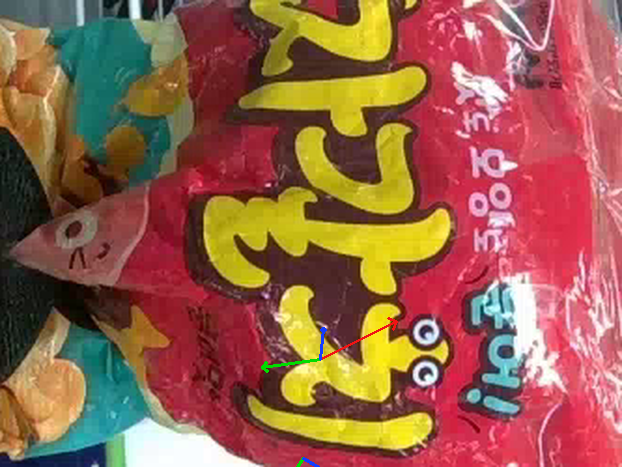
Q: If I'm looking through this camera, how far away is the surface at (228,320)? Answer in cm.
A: Estimated at 15.1 cm.
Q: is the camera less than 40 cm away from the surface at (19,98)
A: yes
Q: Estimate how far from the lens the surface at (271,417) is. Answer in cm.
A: I'd say 15.5 cm.
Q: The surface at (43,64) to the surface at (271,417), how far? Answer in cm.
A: That's roughly 11.8 cm.
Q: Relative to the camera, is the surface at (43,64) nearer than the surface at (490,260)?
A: no
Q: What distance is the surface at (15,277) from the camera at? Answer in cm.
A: 16.0 cm, roughly.
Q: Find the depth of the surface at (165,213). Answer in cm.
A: 15.2 cm from the camera.
